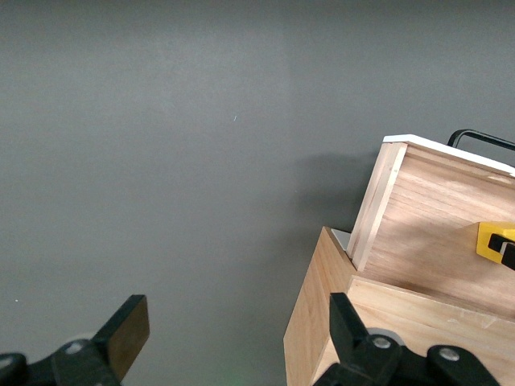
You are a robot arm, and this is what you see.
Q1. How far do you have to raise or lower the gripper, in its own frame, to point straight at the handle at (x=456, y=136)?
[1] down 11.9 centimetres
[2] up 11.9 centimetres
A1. 2

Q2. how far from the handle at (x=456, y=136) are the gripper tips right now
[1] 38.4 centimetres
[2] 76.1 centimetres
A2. 1

